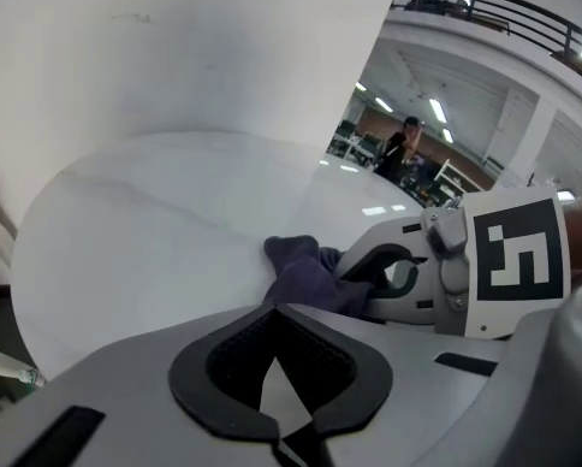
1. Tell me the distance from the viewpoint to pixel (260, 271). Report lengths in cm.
20.3 cm
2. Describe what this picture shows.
A wrist camera looks over a round white tabletop where a second gripper with a black-and-white marker is at a crumpled dark purple-blue cloth, with a large indoor workspace behind.
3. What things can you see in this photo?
There is a round white table, a dark bunched cloth, two grippers, a black-and-white square marker, a person in the background, ceiling lights and a railing.
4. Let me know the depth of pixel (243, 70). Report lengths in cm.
38.4 cm
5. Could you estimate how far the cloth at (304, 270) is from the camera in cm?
15.5 cm
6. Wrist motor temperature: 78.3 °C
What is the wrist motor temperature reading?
78.3 °C
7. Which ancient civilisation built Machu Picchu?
The Inca
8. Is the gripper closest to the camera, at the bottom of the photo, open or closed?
Its black-tipped jaws look partly open, with a gap between them.
